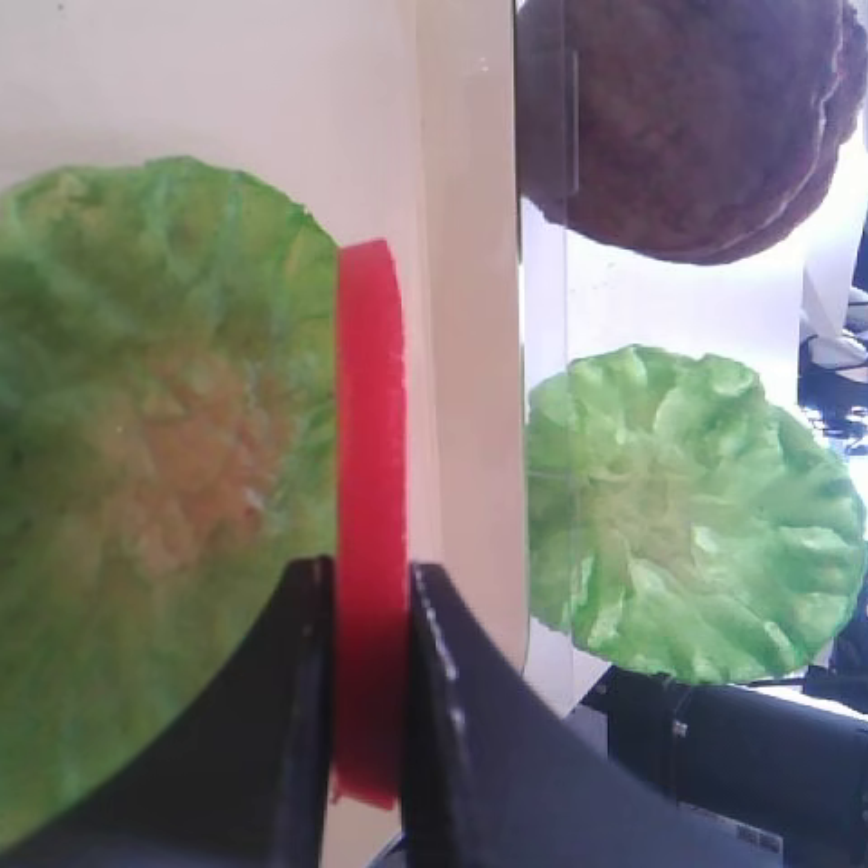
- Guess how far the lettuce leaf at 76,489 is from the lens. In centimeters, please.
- 14.4 centimeters from the camera.
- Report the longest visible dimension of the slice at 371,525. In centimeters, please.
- Best guess, 6.9 centimeters.
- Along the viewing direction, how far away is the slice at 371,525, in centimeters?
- 9.9 centimeters or so.
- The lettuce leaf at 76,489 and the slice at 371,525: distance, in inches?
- 2.6 inches
